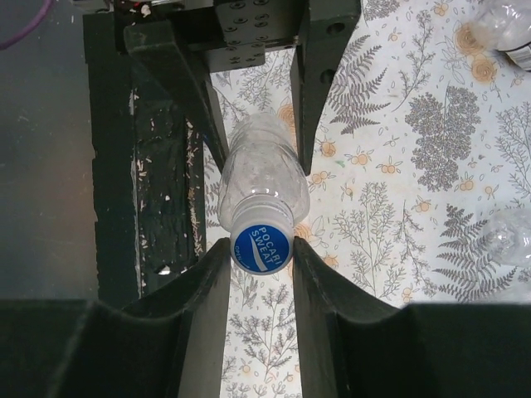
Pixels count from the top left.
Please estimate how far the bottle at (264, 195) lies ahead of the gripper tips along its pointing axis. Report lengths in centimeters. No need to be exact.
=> The forward offset of the bottle at (264, 195) from the gripper's fingertips along the approach axis is 3 cm.
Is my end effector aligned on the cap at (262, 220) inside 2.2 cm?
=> yes
